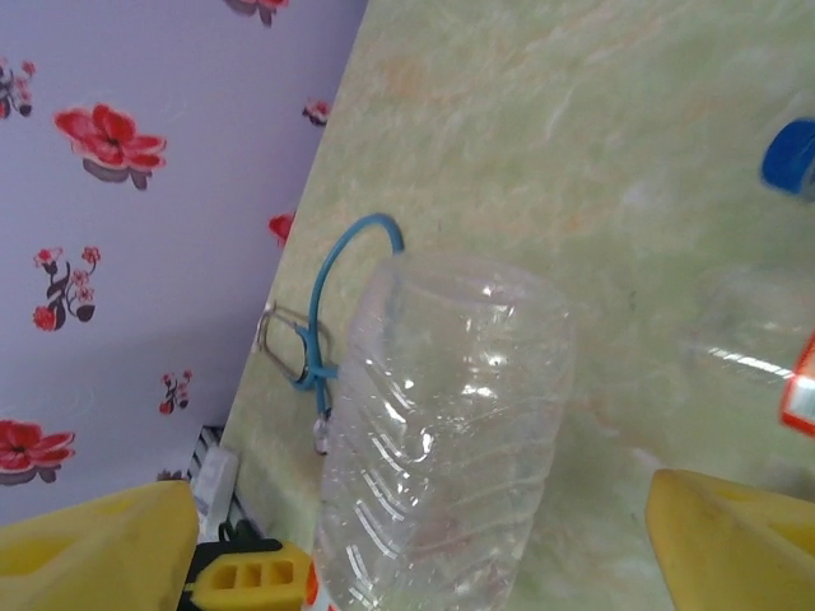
**Question:** If the bottle at (434, 484) gets picked up only if it is not farther from the camera than the blue stethoscope at (315, 374), does the bottle at (434, 484) get picked up?
**Answer:** Yes.

**Question:** Leaving out the nearer of the bottle at (434, 484) and the blue stethoscope at (315, 374) to the camera, is the bottle at (434, 484) the one left?
**Answer:** No.

